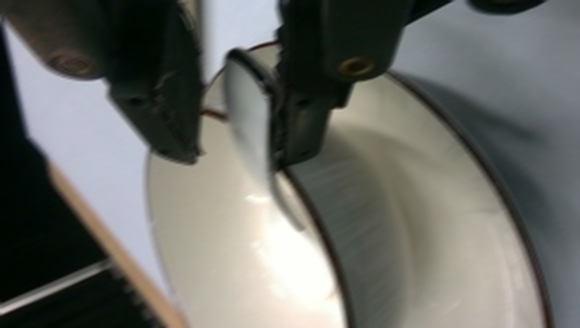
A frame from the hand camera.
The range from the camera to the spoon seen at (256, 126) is 8.3 centimetres.
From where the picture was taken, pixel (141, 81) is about 7.1 centimetres away.
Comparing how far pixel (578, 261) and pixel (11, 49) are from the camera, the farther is pixel (11, 49).
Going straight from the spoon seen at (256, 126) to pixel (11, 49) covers 72.2 centimetres.
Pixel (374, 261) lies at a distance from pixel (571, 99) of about 7.0 centimetres.
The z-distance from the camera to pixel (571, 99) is 11.3 centimetres.
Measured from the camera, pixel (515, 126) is 12.6 centimetres away.
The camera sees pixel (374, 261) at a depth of 10.9 centimetres.
